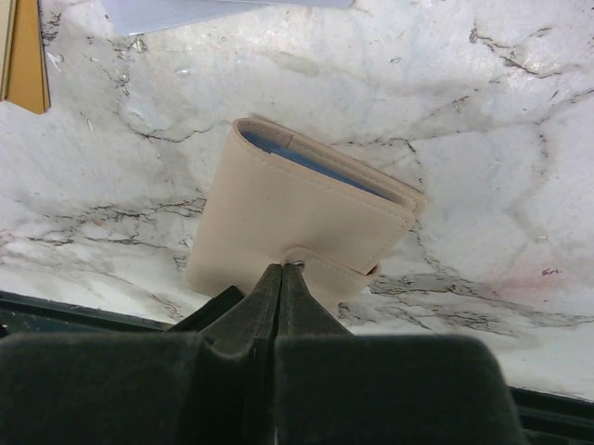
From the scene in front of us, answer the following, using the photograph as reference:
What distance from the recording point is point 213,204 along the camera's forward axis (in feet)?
0.494

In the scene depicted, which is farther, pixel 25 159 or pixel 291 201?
pixel 25 159

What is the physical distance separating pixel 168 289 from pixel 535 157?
0.648 feet

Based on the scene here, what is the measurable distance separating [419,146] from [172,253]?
13.6 centimetres

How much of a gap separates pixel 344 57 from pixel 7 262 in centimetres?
24.5

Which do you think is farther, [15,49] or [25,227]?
[25,227]

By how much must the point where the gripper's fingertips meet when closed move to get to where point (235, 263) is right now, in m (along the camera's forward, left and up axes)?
(0.019, 0.023, 0.002)

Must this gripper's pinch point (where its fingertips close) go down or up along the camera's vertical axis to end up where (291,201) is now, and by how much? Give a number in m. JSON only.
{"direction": "up", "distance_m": 0.028}

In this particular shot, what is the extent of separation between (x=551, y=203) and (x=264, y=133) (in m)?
0.111

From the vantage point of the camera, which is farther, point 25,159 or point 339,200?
point 25,159

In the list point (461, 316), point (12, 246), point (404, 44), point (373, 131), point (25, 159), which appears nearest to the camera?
point (404, 44)

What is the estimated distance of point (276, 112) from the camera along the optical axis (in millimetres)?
130

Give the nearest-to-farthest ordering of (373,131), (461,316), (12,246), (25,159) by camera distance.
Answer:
(373,131)
(25,159)
(461,316)
(12,246)

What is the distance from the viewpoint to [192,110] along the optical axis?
13.5 cm

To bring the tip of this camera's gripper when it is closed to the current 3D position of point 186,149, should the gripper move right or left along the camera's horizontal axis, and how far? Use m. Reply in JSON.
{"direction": "left", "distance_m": 0.040}

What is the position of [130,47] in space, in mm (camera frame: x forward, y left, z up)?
(122, 57, 60)

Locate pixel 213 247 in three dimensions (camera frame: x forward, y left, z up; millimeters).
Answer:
(164, 39, -10)

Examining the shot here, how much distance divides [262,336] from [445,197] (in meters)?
0.098

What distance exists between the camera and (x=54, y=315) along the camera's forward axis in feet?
0.912

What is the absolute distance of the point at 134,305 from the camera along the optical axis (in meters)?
0.241

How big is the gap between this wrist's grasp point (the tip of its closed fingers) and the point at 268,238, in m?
0.016

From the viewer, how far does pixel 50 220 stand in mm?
194

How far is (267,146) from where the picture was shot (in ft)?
0.448

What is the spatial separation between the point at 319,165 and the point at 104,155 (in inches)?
3.72

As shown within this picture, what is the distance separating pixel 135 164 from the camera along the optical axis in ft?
0.516

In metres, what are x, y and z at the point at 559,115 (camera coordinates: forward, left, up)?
(0.114, -0.082, 0.035)

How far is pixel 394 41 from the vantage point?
0.354 ft
